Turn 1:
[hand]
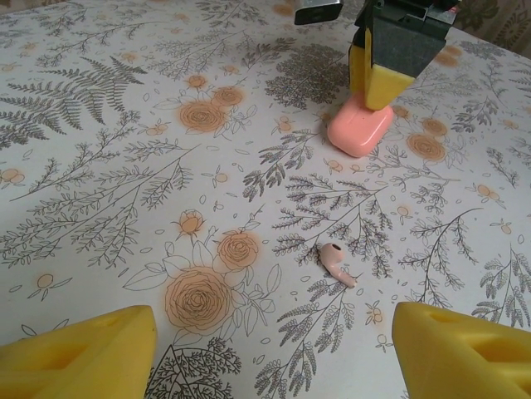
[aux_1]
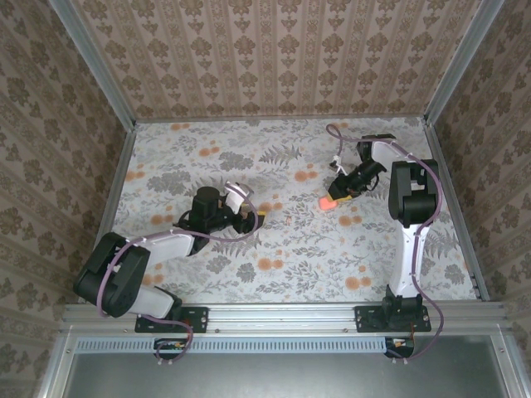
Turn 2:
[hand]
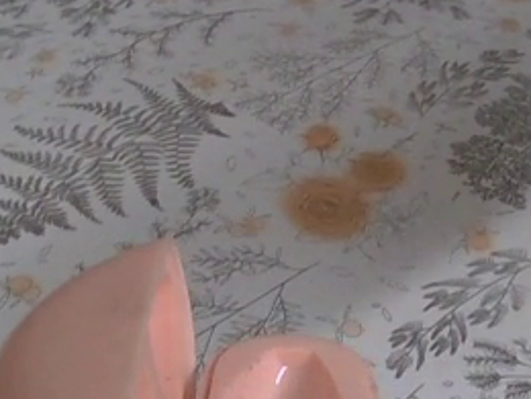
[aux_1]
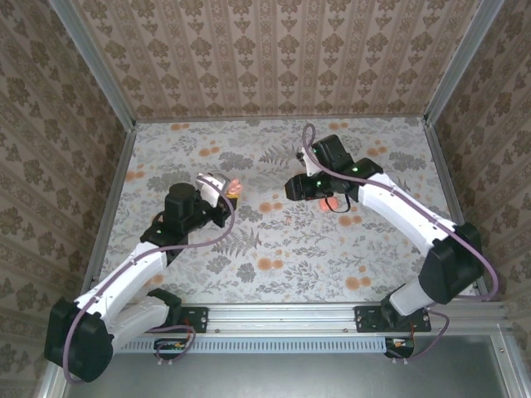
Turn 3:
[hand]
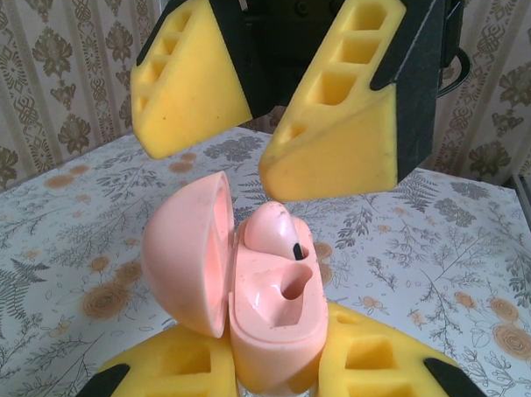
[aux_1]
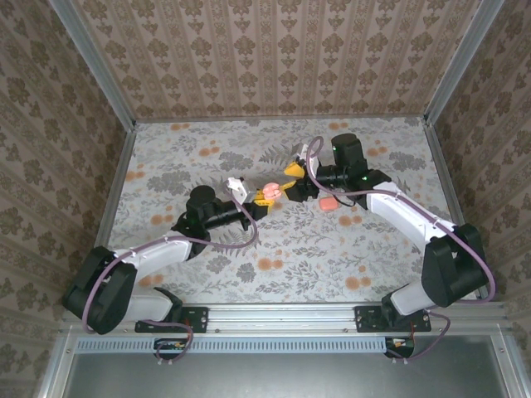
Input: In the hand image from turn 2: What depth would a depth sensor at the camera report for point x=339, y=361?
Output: Point x=339, y=361 is at a depth of 93 millimeters.
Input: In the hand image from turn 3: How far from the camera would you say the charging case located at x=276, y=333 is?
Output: The distance between the lens and the charging case located at x=276, y=333 is 63 millimeters.
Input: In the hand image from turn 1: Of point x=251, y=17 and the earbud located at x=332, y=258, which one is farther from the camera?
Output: Comparing point x=251, y=17 and the earbud located at x=332, y=258, the more distant object is point x=251, y=17.
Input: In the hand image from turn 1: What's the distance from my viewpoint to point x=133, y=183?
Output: From the lens, point x=133, y=183 is about 240 millimeters away.
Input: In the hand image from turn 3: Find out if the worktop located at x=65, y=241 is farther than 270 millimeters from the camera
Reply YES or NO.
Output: YES.
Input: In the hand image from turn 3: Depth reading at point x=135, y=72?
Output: From where the picture was taken, point x=135, y=72 is about 135 millimeters away.
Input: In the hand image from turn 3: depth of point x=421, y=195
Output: Point x=421, y=195 sits 540 millimeters from the camera.
